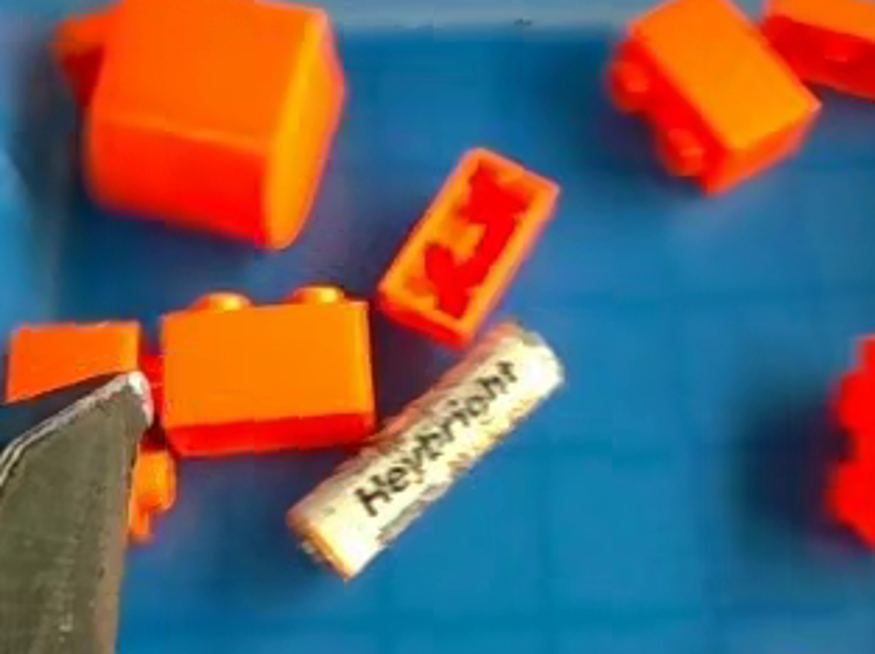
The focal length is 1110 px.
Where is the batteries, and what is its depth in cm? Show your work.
Pixel: (426, 448)
Endpoints: (311, 554), (540, 342)
Span in pixels = √((540 - 311)² + (554 - 342)²) = 312 px
True span ≈ 4.8 cm
Depth = focal length × true span / span in pixels = 1110 × 4.8 / 312 = 17.1 cm
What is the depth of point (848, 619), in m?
0.166
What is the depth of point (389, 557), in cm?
17.0
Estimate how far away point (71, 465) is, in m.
0.081
